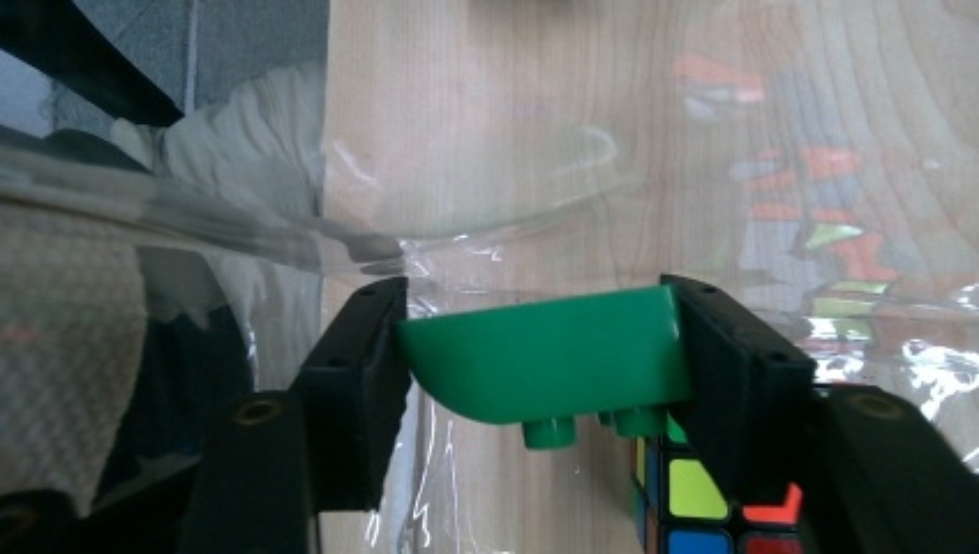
Of the puzzle cube near (691, 497) and the green brick near (543, 356), the one nearer the lens is the green brick.
Judging from the image, the green brick near (543, 356) is about 4 cm long.
Judging by eye, the wooden tabletop near (483, 116) is 21 cm from the camera.
